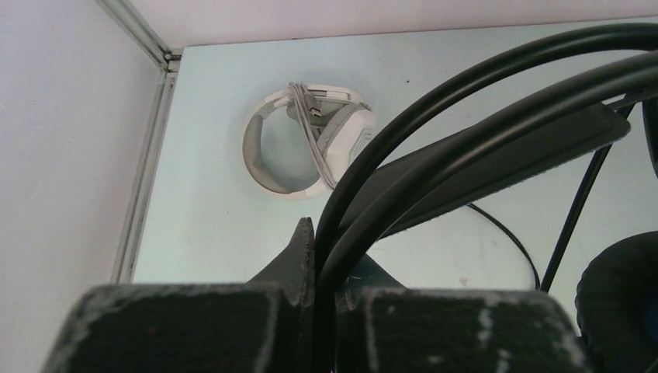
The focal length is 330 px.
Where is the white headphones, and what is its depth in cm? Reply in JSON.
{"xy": [344, 116], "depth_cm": 45.2}
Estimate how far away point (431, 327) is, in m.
0.03
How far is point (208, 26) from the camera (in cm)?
62.0
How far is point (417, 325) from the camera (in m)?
0.03
